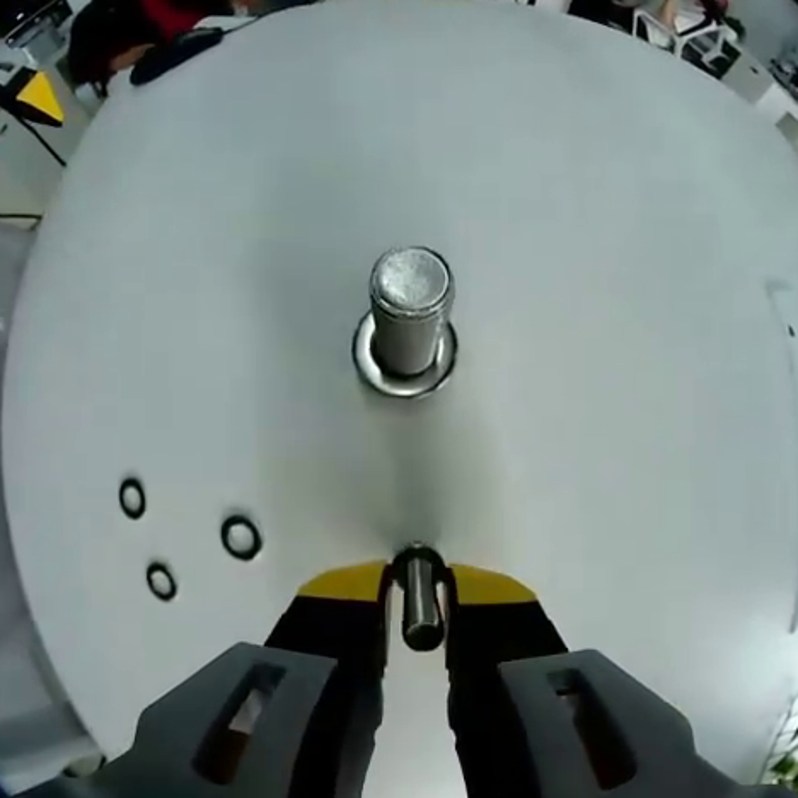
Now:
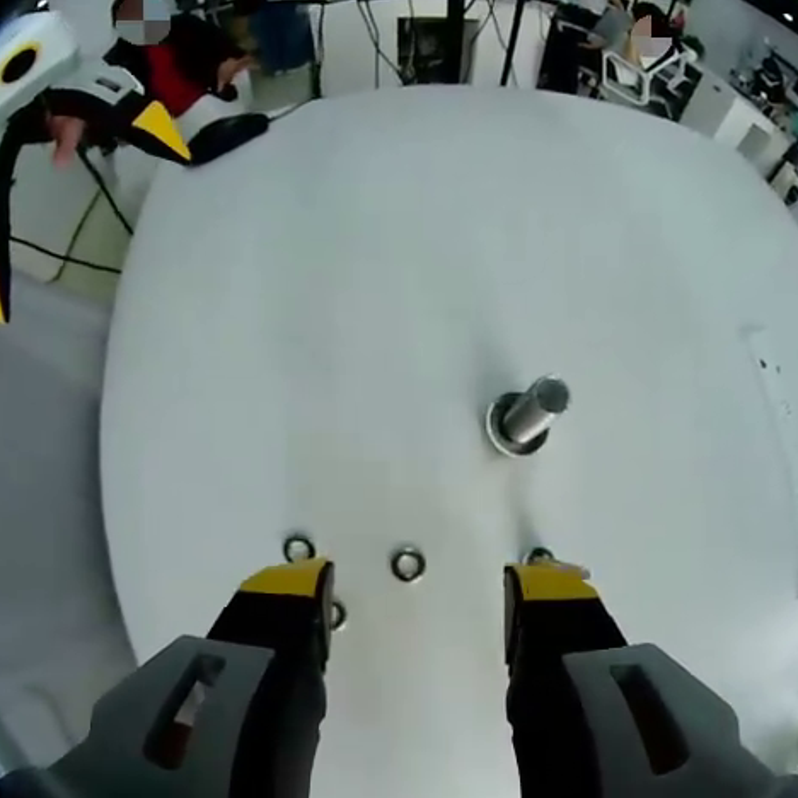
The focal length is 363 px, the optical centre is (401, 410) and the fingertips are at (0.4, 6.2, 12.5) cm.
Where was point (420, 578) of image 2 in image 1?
[260, 556]
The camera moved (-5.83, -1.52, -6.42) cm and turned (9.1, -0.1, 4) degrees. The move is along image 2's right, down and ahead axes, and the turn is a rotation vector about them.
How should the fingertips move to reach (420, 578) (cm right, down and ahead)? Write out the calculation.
In image 1: (260, 556)
Lens distortion: too large to triangulate
Estimated depth ≈ 18.0 cm
Right of the camera ≈ 1.0 cm
Down from the camera ≈ 9.0 cm
Offset = (right, down, depth) − fingertips = (1.0, 9.0, 18.0) − (0.4, 6.2, 12.5) = (0.6, 2.8, 5.5) cm
Between the fingers? no
